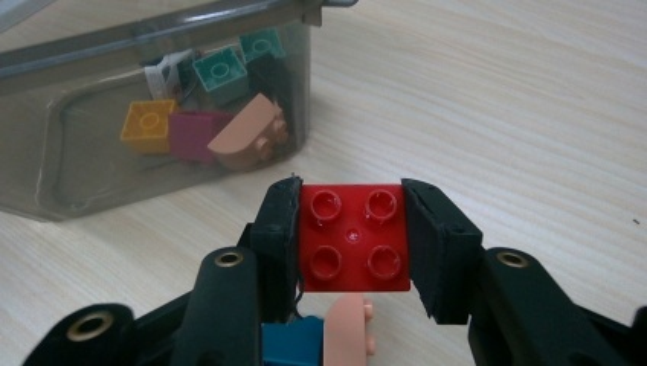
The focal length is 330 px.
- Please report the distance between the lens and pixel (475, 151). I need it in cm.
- The camera sees pixel (475, 151) at a depth of 23.0 centimetres.
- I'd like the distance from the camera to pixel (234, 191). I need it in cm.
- Pixel (234, 191) has a depth from the camera of 22.7 centimetres.
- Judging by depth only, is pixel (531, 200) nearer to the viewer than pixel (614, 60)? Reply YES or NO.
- YES
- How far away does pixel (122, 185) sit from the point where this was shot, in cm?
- In camera coordinates, pixel (122, 185) has a depth of 20.5 centimetres.
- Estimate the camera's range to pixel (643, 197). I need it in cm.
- The distance between the lens and pixel (643, 197) is 20.9 centimetres.
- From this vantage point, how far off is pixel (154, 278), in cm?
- Looking through the camera, pixel (154, 278) is about 20.2 centimetres away.
